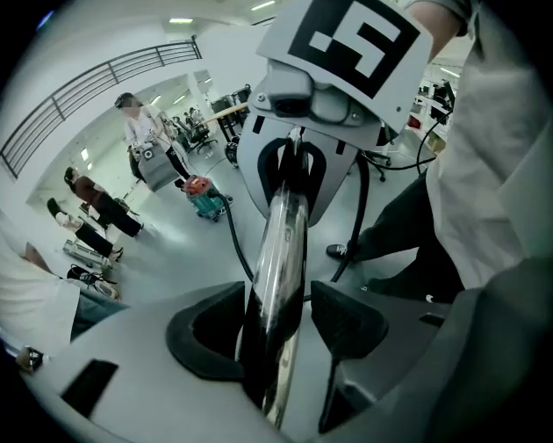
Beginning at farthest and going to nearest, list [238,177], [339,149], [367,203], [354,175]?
[238,177]
[354,175]
[367,203]
[339,149]

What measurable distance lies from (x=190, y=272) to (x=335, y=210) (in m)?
1.489

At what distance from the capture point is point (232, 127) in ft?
6.762

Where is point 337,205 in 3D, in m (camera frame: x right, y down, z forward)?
(0.561, -0.148, 1.146)

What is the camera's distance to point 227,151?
165.6 centimetres

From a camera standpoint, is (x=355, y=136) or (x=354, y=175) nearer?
(x=355, y=136)

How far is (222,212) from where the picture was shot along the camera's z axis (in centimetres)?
142.9

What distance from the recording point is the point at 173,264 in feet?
3.989

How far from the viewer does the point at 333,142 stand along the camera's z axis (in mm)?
107

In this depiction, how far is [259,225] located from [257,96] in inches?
45.50

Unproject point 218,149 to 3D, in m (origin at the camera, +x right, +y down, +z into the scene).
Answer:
(-1.388, -1.694, 2.754)

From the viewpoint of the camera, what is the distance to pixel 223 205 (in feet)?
4.703

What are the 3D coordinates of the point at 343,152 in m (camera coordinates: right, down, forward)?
(0.064, -0.066, 0.110)

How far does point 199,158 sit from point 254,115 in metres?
3.567

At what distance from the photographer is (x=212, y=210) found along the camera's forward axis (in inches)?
52.98

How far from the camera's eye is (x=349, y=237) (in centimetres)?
95.3

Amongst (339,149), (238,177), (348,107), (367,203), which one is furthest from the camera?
(238,177)

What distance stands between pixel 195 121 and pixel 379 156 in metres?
5.823

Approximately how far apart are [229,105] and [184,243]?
474.3cm

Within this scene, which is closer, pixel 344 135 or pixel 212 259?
pixel 344 135

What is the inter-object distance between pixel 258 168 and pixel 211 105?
222.02 inches

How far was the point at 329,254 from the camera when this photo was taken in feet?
2.992

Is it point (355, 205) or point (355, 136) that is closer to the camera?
point (355, 136)
